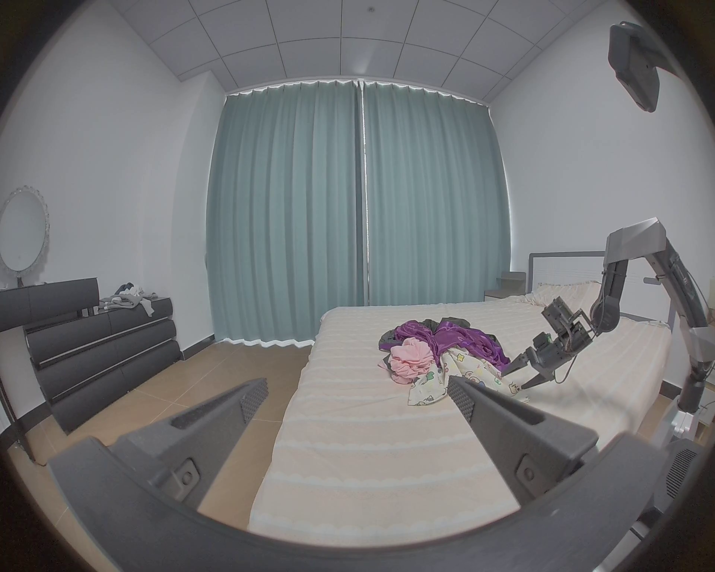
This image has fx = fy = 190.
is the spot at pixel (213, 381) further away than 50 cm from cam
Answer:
Yes
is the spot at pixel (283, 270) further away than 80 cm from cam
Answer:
Yes
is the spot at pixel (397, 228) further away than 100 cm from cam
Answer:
Yes
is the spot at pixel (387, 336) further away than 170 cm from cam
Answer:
No
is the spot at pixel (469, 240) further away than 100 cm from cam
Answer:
Yes
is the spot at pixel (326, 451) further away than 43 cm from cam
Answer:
No
